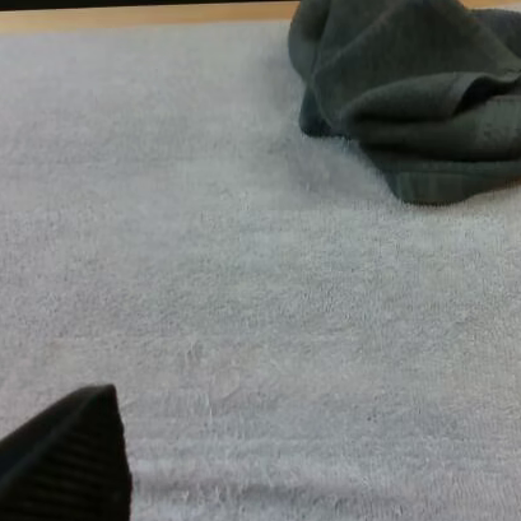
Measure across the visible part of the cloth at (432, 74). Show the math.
True span ≈ 13.9 cm
Endpoints: (393, 193), (457, 0)
Span in pixels = √((457 - 393)² + (193 - 0)²) = 203 px
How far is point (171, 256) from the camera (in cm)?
46.9
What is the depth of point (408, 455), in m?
0.361
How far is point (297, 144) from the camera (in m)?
0.537
